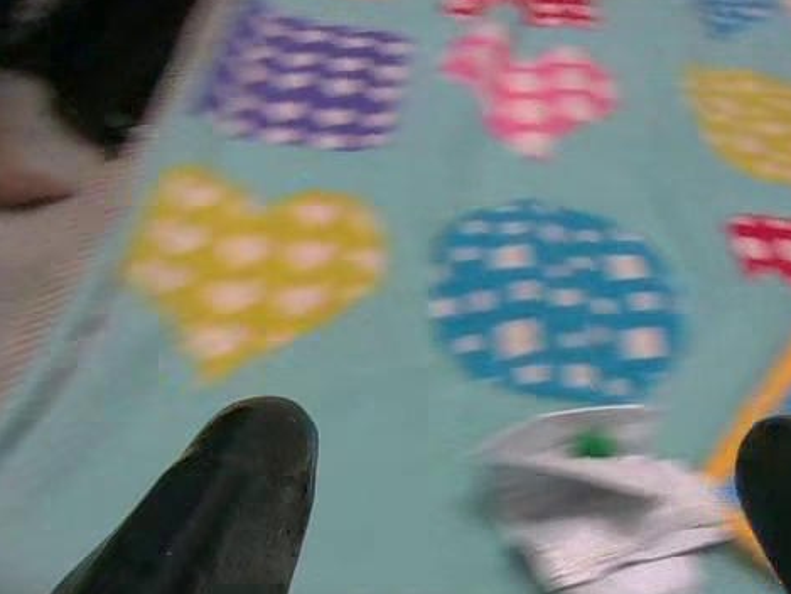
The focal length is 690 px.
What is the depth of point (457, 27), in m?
0.499
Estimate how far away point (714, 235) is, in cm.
39.6
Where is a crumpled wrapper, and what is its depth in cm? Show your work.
Location: (604, 512)
Opposite edges: (481, 508), (724, 508)
Apparent span = 724 − 481 = 243 px
Real span ≈ 9.4 cm
Depth = focal length × real span / apparent span = 690 × 9.4 / 243 = 26.7 cm
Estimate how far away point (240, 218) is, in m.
0.351
